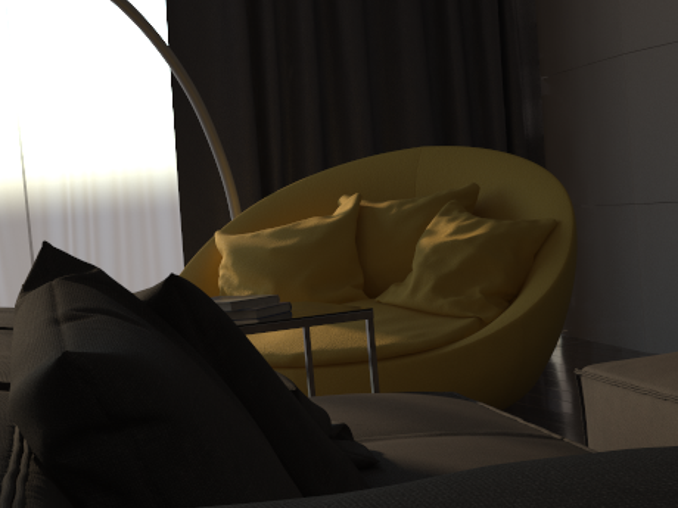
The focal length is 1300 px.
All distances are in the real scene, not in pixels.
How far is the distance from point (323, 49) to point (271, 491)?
5502 millimetres

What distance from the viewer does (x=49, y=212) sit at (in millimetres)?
6101

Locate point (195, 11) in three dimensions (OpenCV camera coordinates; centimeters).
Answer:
(-64, -111, 605)

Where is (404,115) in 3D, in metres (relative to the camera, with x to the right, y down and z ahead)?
(0.33, -0.70, 6.52)

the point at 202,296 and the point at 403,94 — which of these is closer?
the point at 202,296

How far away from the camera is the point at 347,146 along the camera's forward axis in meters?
6.41

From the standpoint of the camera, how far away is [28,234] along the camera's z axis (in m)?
6.03

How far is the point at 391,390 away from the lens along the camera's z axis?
3954 millimetres

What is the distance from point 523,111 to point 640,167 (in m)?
1.12

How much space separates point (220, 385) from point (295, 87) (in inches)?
203

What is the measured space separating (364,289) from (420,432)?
97.5 inches

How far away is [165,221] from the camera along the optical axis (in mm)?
6322

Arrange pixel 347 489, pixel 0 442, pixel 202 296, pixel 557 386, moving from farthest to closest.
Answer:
pixel 557 386 > pixel 347 489 > pixel 202 296 > pixel 0 442

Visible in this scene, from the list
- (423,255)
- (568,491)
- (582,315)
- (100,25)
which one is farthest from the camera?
(582,315)

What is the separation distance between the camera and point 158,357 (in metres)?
1.02

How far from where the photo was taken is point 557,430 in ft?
14.0

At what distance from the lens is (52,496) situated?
0.90m

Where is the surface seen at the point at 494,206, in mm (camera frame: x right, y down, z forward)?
(564, -171, 4678)

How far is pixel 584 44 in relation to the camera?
628cm

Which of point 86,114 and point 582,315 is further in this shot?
point 582,315

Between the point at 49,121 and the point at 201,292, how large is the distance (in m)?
4.97

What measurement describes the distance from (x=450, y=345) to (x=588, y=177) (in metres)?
2.66

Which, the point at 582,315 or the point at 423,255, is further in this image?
the point at 582,315
